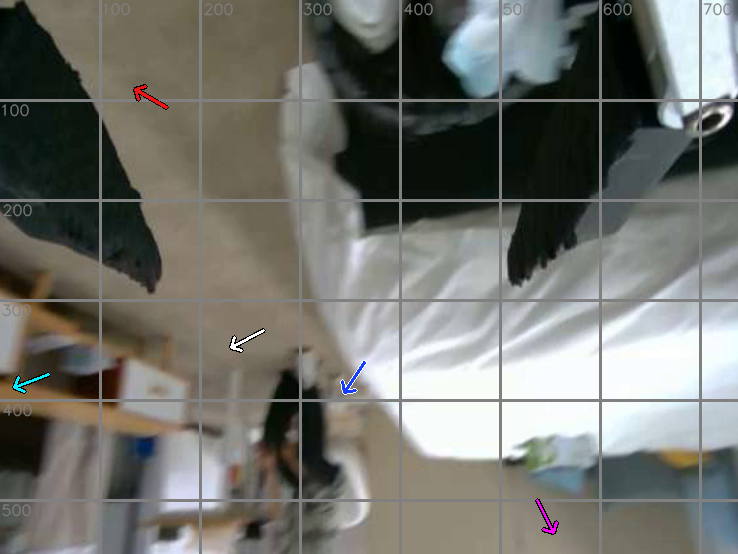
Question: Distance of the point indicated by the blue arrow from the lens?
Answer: approx. 11.4 feet

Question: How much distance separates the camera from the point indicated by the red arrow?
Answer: approx. 3.4 feet

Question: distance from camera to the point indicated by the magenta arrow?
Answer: approx. 10.4 feet

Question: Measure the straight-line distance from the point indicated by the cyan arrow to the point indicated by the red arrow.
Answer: approx. 3.7 feet

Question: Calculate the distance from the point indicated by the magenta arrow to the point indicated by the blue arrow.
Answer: approx. 5.7 feet

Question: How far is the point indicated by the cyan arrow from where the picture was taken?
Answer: approx. 5.1 feet

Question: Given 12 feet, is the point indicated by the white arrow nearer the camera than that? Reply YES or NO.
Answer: YES

